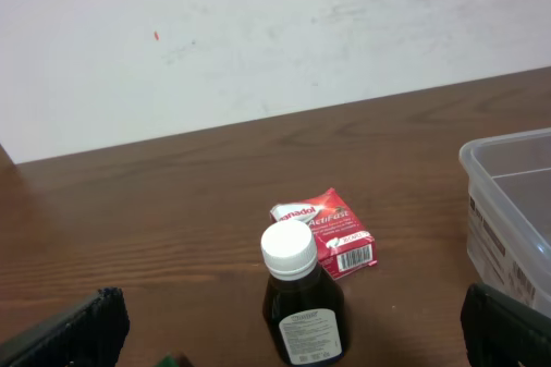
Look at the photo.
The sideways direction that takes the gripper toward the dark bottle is right.
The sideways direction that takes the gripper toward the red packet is right.
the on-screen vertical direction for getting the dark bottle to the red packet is up
